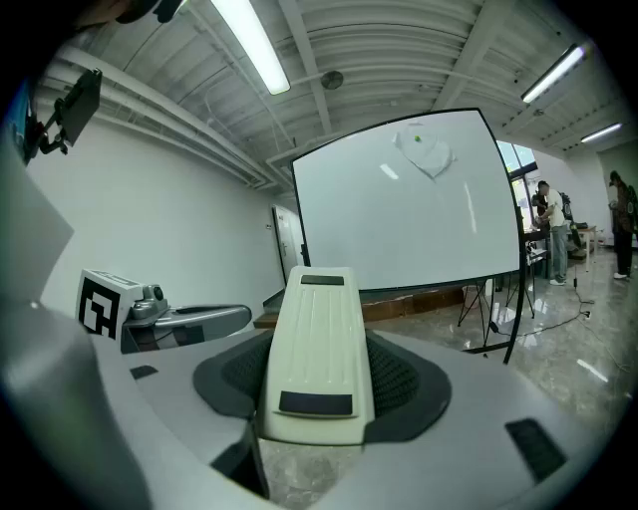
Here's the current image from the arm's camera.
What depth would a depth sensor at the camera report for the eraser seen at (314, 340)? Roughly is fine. 0.08 m.
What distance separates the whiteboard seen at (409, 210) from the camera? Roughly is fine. 0.65 m.
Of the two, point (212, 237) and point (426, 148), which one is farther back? Point (212, 237).
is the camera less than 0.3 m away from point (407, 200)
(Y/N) N.
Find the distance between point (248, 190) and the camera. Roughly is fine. 2.60 m.
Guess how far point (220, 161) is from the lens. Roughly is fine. 1.69 m.
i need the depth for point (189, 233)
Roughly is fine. 1.42 m.
